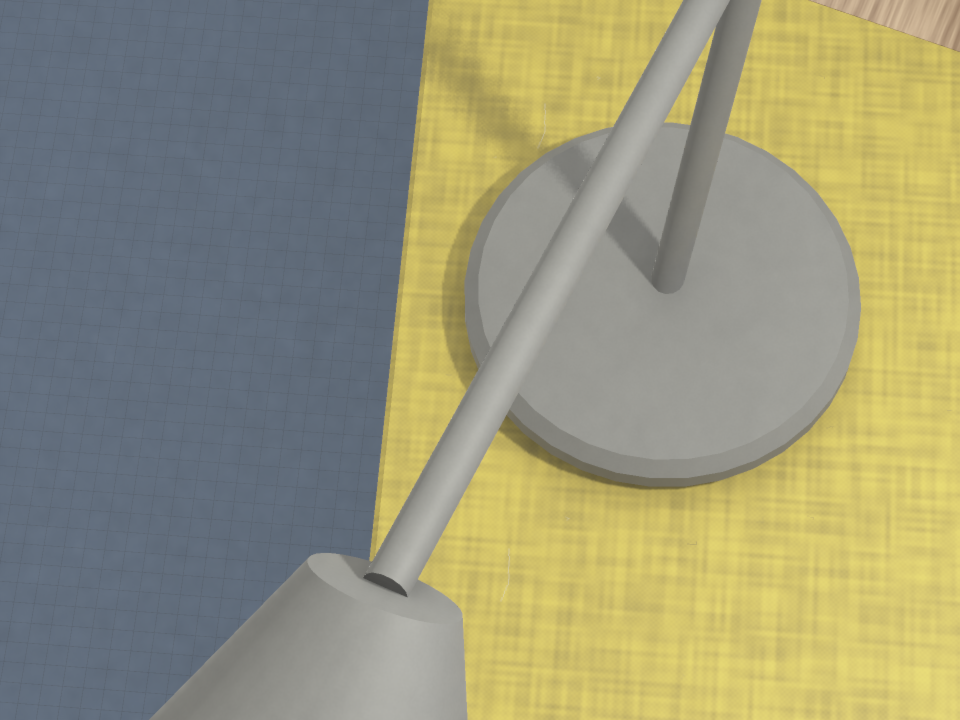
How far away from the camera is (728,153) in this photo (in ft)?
2.886

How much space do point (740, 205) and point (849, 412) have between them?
0.085m

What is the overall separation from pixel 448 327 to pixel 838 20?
0.198 metres

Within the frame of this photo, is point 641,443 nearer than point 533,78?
Yes

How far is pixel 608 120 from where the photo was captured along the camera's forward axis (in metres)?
0.907

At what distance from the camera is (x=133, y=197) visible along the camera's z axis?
5.480 feet

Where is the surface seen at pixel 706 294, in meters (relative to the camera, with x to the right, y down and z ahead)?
(0.081, -0.023, 0.856)

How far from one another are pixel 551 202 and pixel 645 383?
0.258 ft

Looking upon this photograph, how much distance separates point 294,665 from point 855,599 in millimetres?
319

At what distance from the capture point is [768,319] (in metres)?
0.852

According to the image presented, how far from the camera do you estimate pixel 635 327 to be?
2.792 feet

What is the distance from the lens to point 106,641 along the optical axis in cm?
153.7

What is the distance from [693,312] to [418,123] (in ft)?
0.440

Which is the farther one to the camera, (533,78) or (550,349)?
(533,78)

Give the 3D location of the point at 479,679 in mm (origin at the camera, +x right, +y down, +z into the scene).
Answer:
(0, 108, 816)

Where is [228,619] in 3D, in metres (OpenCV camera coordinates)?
(-0.161, 0.166, 1.542)

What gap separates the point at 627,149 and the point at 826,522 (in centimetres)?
23.2

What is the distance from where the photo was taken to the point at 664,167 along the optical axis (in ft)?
2.879

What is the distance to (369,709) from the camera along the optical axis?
556 mm

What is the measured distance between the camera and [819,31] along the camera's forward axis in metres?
0.922
